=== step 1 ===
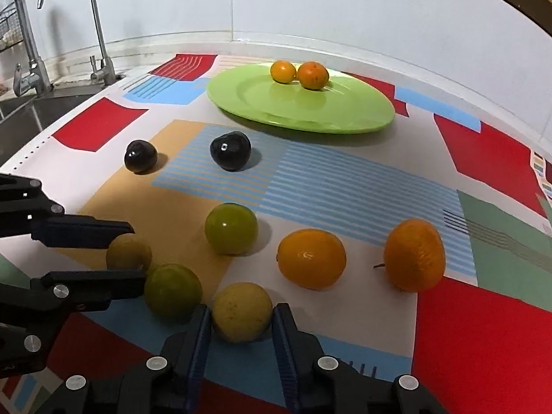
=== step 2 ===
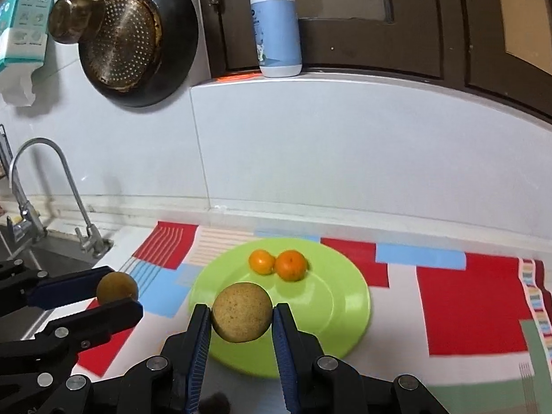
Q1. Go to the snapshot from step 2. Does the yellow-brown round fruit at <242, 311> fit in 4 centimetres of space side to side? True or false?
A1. True.

